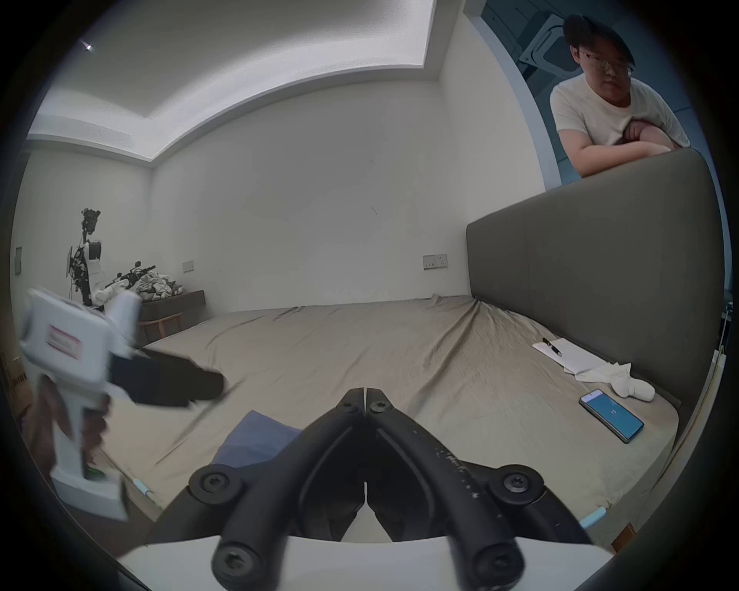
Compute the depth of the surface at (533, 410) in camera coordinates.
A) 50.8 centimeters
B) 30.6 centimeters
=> B
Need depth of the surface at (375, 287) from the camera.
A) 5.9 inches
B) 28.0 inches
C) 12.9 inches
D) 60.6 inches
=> D
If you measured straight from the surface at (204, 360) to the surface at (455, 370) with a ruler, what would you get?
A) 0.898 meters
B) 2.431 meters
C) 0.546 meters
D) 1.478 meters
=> A
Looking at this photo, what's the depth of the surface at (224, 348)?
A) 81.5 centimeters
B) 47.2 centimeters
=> A
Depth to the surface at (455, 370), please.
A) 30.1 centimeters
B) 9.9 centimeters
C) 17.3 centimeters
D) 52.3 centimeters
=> D
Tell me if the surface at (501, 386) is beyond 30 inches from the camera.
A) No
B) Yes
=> A
